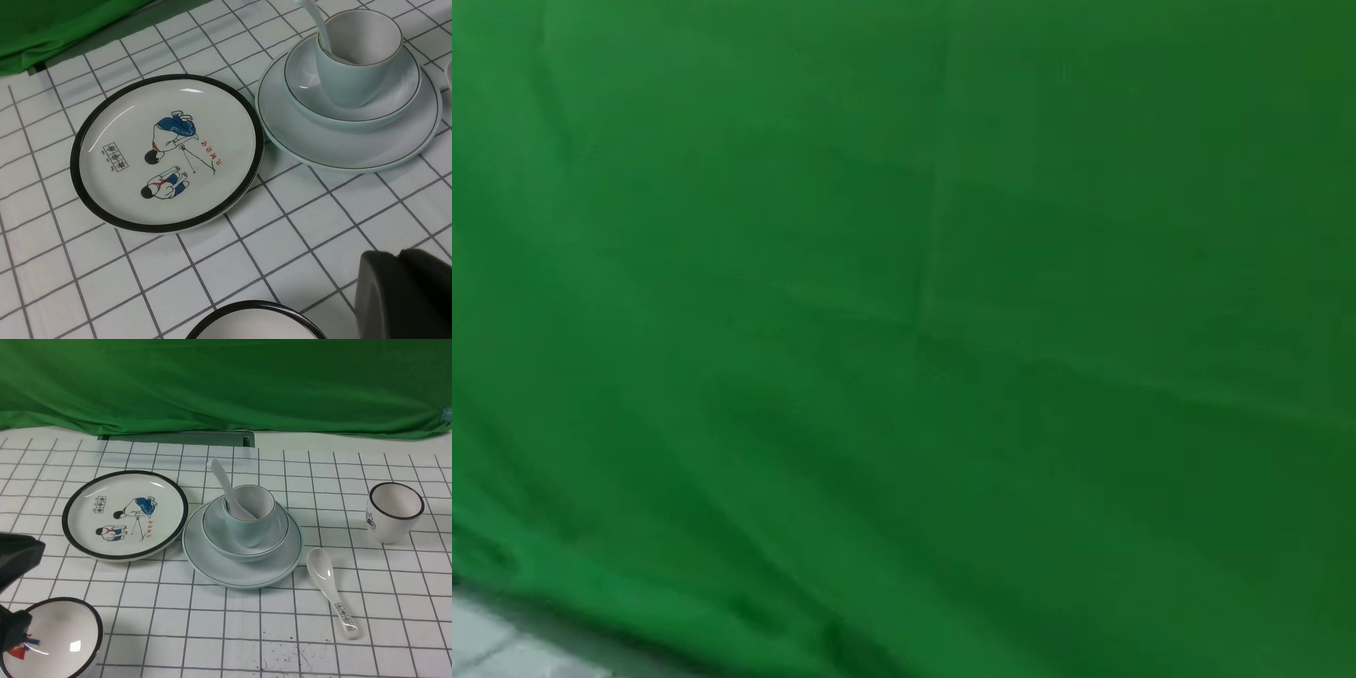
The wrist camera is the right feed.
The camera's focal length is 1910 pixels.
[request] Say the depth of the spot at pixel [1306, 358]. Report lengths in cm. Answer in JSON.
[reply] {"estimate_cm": 67.4}
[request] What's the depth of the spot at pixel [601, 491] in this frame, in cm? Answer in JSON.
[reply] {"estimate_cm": 82.1}
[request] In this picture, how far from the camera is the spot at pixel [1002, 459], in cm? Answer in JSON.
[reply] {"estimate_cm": 73.2}
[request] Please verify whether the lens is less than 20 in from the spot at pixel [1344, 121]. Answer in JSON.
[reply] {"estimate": false}
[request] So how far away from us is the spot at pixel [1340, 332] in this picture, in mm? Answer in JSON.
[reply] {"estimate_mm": 667}
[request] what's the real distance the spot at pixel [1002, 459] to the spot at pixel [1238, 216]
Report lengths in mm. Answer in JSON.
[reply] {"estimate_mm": 128}
